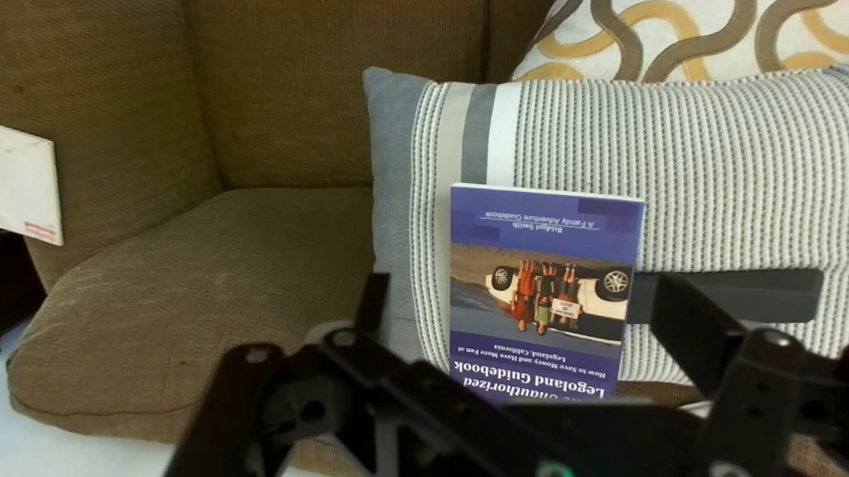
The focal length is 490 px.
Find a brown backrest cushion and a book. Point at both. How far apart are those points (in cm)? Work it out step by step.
Brown backrest cushion: pixel (284, 52), depth ≈ 91.5 cm
Book: pixel (544, 242), depth ≈ 41.0 cm
Offset in the image plane ≈ 51.2 cm
Depth offset = 91.5 - 41.0 = 50.5 cm
Total distance = sqrt(offset in the image plane^2 + depth offset^2) = sqrt(51.2^2 + 50.5^2) = 71.9 cm
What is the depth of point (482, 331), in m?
0.462
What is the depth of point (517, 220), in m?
0.411
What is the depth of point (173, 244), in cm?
87.7
